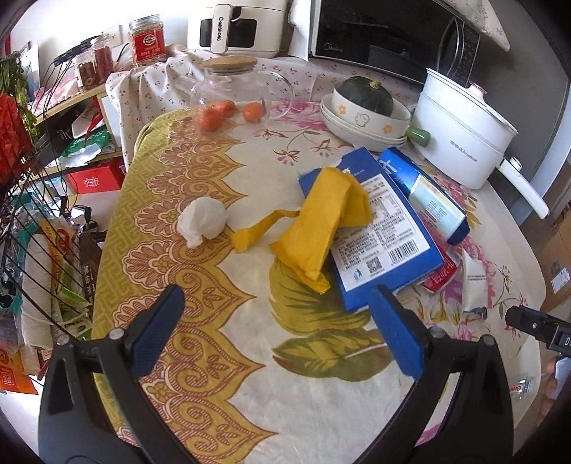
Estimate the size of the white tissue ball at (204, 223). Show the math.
True size ≈ 4.0 cm
Opposite edges: (190, 203), (214, 238)
Apparent size = sqrt((214 - 190)^2 + (238 - 203)^2) = 42 px
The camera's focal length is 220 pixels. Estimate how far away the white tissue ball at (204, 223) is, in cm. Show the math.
Distance from the camera = focal length * true size / apparent size = 220 * 4.0 / 42 = 21.0 cm
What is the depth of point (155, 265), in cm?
18.9
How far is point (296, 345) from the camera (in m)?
0.158
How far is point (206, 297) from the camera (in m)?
0.177
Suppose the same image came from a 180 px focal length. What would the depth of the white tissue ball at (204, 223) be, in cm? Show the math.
Distance from the camera = focal length * true size / apparent size = 180 * 4.0 / 42 = 17.1 cm
